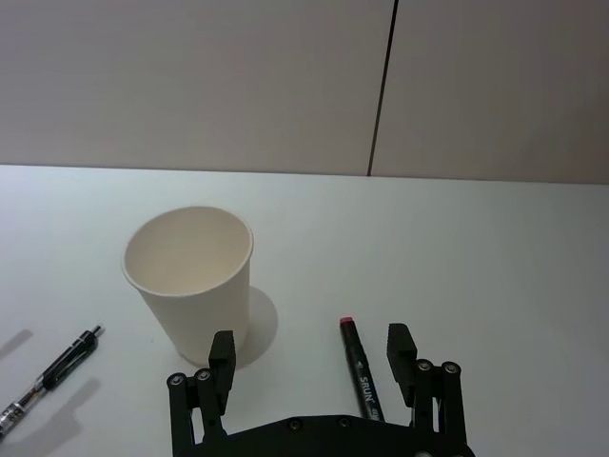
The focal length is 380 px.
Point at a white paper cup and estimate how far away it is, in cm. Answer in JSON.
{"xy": [189, 276], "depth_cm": 31.8}
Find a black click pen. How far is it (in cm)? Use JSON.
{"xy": [48, 381], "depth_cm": 29.9}
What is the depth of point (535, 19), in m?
0.38
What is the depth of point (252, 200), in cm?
47.6
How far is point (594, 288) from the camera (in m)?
0.38
